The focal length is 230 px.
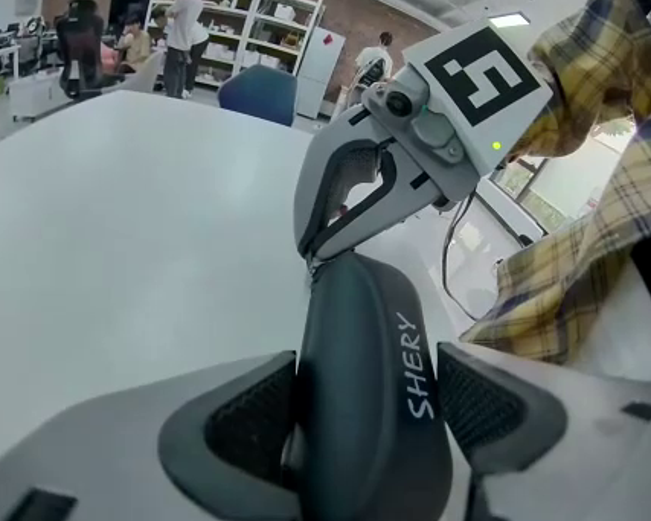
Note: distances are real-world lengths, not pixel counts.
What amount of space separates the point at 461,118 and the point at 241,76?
51.10 inches

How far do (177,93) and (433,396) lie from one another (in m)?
3.441

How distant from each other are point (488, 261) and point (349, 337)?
2.452 metres

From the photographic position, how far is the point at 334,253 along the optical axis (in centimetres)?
15.6

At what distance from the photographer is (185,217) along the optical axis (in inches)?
7.57

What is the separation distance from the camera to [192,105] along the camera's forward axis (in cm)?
39.2

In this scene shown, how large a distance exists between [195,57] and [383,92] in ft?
11.348

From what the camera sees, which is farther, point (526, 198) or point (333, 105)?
point (333, 105)

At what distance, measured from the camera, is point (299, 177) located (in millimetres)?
156

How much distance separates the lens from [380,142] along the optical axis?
140mm

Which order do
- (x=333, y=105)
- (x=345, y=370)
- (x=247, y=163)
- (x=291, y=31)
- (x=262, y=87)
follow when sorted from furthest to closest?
(x=333, y=105) → (x=291, y=31) → (x=262, y=87) → (x=247, y=163) → (x=345, y=370)

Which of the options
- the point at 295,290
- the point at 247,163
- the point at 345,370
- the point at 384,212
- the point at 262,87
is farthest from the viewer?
the point at 262,87

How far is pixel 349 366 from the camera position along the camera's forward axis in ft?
0.336

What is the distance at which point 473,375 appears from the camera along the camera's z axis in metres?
0.077

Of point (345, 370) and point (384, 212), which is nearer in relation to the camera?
point (345, 370)

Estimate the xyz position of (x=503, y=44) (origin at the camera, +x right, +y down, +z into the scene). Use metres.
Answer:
(0.095, -0.120, 0.071)

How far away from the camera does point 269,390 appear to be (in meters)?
0.091

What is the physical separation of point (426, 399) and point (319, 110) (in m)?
4.433

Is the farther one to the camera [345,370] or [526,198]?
[526,198]

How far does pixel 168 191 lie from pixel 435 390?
0.886ft

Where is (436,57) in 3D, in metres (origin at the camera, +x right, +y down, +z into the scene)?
(0.061, -0.118, 0.093)

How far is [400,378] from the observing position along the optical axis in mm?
97

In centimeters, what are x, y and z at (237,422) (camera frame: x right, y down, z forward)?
(-3.3, 5.8, 7.3)
